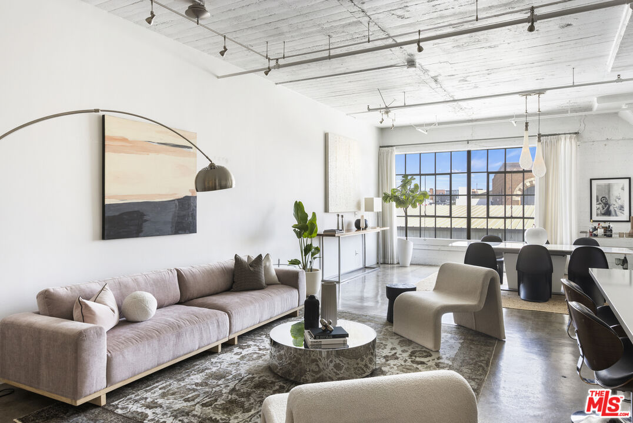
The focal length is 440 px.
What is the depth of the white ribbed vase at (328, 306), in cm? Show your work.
Edge pixels: (332, 281), (332, 326)
Actual span ≈ 39.0 cm
Span in the image = 326 - 281 = 45 px
Depth = focal length * actual span / span in the image = 440 * 39.0 / 45 = 381.3 cm
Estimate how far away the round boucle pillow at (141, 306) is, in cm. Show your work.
Edge pixels: (121, 306), (157, 306)
Actual span ≈ 29.8 cm
Span in the image = 157 - 121 = 36 px
Depth = focal length * actual span / span in the image = 440 * 29.8 / 36 = 364.2 cm
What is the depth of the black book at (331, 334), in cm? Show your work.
Edge pixels: (310, 333), (346, 331)
Actual span ≈ 27.7 cm
Span in the image = sqrt((346 - 310)^2 + (333 - 331)^2) = 36 px
Depth = focal length * actual span / span in the image = 440 * 27.7 / 36 = 338.6 cm
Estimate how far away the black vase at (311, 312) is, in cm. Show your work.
Edge pixels: (312, 295), (311, 329)
Actual span ≈ 28.2 cm
Span in the image = sqrt((312 - 311)^2 + (329 - 295)^2) = 34 px
Depth = focal length * actual span / span in the image = 440 * 28.2 / 34 = 364.9 cm
